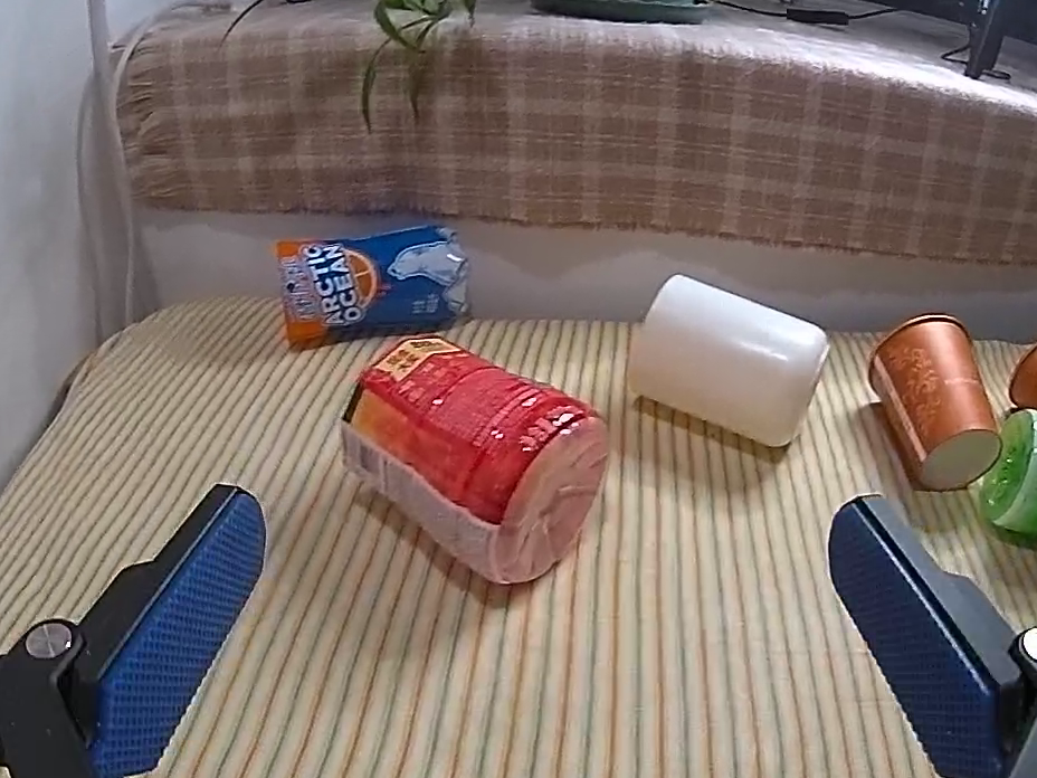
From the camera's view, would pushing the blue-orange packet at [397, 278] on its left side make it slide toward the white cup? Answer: yes
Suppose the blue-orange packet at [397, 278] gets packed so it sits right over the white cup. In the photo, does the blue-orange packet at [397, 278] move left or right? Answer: right
